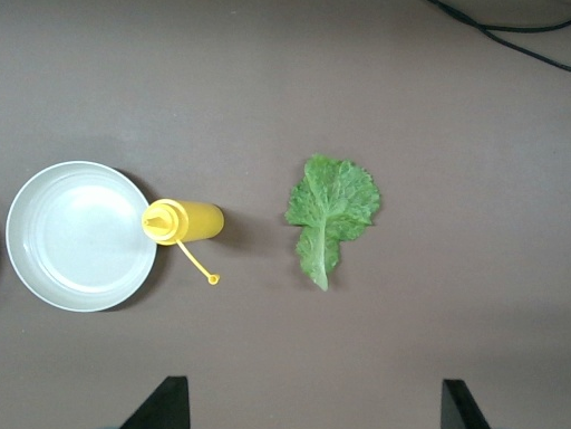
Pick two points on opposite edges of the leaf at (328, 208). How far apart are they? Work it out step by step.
Actual size ≈ 13.9 cm
Endpoints: (298, 253), (357, 166)
Apparent size = sqrt((357 - 298)^2 + (253 - 166)^2) = 105 px
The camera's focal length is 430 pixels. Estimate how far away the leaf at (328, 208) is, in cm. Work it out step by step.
Distance = focal length * actual size / apparent size = 430 * 13.9 / 105 = 56.9 cm
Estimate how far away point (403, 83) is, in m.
0.575
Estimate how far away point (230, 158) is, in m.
0.580
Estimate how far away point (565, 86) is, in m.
0.576
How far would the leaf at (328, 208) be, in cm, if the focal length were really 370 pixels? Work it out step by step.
Distance = focal length * actual size / apparent size = 370 * 13.9 / 105 = 49.0 cm
